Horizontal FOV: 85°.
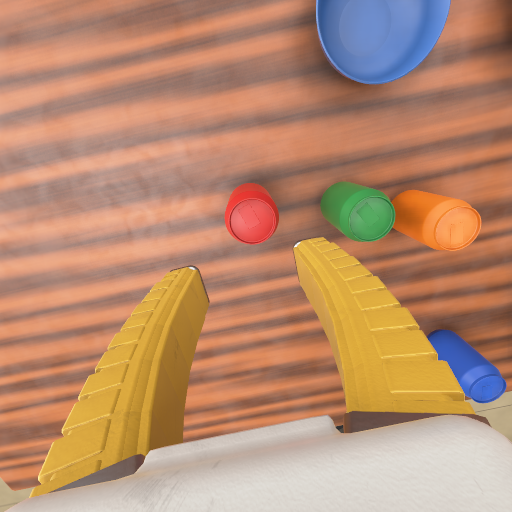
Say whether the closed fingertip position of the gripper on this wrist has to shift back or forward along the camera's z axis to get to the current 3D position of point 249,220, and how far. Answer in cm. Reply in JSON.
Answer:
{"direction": "forward", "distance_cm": 12.2}

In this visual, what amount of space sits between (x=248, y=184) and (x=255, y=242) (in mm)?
93

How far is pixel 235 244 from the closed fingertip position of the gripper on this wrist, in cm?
24.7

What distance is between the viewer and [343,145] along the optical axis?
370mm

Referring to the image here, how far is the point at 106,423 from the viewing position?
0.069 m

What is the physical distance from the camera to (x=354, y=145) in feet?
1.215

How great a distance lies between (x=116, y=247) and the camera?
40.6 cm

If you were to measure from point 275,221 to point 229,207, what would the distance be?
51 mm

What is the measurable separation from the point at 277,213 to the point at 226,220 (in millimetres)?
55

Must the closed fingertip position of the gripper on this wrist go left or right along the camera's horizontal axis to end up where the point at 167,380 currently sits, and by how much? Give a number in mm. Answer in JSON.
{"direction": "left", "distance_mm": 26}

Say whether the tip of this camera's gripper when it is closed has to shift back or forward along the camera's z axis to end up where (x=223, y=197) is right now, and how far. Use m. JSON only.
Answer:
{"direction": "forward", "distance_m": 0.219}

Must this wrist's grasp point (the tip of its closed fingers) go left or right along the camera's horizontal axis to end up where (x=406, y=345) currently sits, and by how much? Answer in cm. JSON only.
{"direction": "right", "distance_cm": 4.2}

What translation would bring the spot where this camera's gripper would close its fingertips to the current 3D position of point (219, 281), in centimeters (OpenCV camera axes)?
(-5.3, 2.7, 26.4)

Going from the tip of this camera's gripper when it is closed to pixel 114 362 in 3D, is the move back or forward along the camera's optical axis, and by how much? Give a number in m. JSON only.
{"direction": "back", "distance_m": 0.076}

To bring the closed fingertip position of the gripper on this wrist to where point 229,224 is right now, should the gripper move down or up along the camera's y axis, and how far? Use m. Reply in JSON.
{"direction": "up", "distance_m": 0.045}

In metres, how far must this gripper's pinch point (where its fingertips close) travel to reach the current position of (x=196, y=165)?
0.255

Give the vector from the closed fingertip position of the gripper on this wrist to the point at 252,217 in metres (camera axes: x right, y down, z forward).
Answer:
(0.000, -0.053, 0.121)

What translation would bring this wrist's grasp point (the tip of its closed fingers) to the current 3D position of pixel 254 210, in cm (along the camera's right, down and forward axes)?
(0.2, -6.0, 12.0)

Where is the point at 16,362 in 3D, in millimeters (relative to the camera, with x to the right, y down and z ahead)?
(-406, 180, 470)

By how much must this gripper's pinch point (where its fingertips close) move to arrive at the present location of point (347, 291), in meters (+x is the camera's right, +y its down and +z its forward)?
(0.037, 0.001, -0.067)
